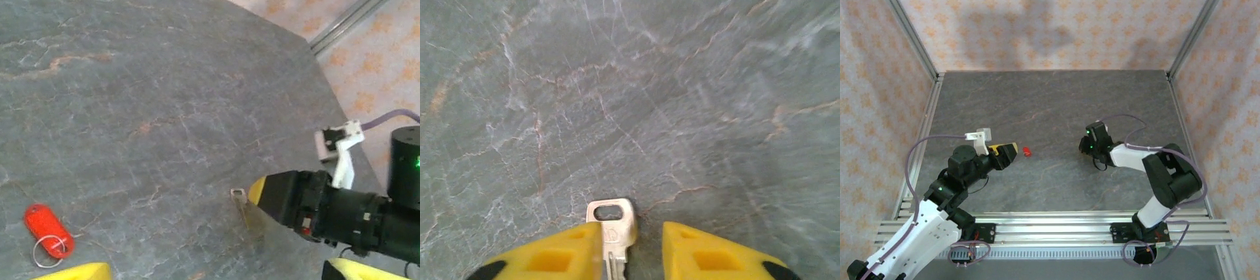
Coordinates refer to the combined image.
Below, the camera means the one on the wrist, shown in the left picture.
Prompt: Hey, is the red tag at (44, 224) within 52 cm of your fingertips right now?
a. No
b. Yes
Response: b

